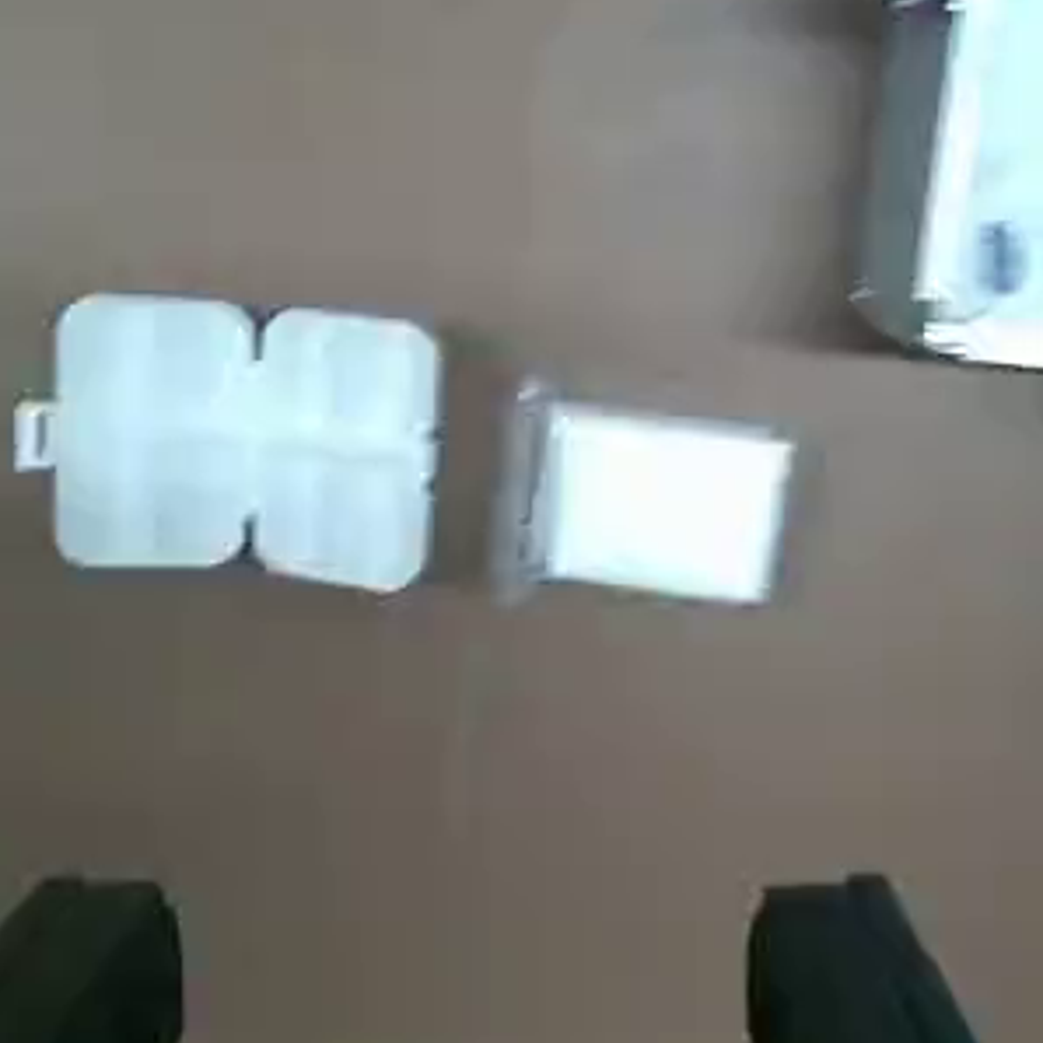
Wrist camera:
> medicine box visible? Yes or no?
yes
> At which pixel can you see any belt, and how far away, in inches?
belt not found
